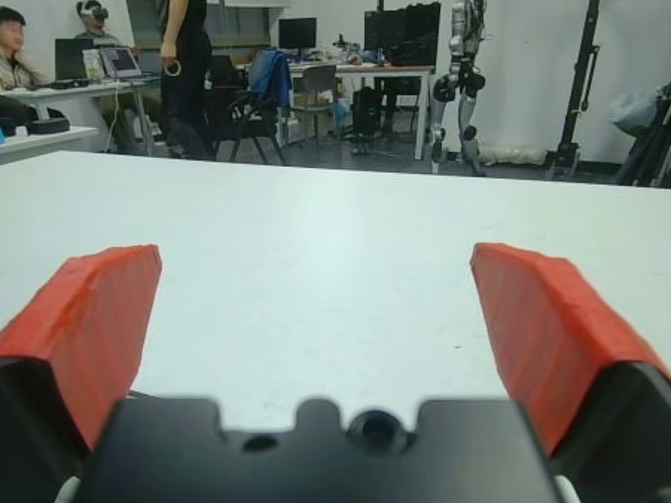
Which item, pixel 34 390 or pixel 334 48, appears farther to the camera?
pixel 334 48

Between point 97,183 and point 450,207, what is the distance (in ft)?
1.718

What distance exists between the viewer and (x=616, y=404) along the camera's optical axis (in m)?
0.073

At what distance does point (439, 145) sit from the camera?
10.226 feet

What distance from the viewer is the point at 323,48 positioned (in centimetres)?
406.6

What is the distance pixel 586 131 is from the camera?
3065 mm

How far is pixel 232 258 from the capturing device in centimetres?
41.0

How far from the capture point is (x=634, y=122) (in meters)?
2.609

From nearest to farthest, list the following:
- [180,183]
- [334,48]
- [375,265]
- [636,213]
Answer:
[375,265]
[636,213]
[180,183]
[334,48]

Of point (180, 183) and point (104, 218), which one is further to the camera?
point (180, 183)

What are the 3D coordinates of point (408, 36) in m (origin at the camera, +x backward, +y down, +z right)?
(-3.385, -1.531, 0.516)

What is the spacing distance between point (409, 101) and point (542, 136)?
1021mm

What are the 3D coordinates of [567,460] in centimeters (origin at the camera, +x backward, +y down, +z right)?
(-8.2, 3.9, 4.3)

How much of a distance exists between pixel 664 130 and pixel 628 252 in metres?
2.370

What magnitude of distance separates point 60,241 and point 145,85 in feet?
9.416

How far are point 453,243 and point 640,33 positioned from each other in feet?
10.534

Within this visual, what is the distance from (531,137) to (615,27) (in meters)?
0.741

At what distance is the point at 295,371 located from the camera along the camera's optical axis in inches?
10.04

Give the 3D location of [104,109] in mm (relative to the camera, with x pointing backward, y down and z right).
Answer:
(-3048, -963, -1571)

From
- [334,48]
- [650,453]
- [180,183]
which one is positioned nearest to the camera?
[650,453]

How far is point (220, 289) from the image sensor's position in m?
0.353

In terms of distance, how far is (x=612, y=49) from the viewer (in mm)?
2929
